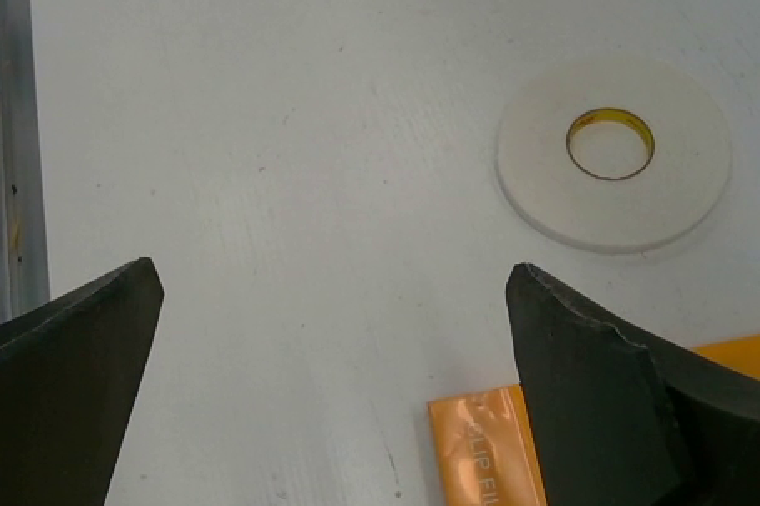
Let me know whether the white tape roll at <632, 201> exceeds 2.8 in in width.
Yep
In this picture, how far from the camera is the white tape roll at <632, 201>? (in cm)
30.8 cm
